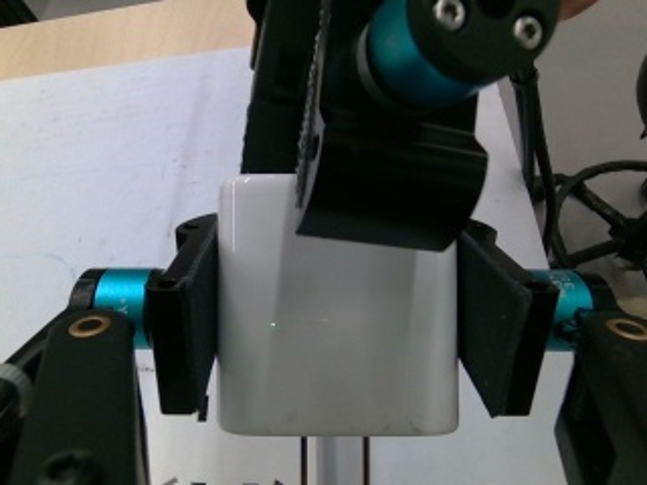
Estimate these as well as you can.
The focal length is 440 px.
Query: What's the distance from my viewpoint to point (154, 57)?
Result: 38cm
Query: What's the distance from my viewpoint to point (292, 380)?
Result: 8cm
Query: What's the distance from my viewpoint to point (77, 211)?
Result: 31cm
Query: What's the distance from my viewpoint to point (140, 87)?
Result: 36cm
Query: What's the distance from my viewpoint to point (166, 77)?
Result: 36cm
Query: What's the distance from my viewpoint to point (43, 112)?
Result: 36cm
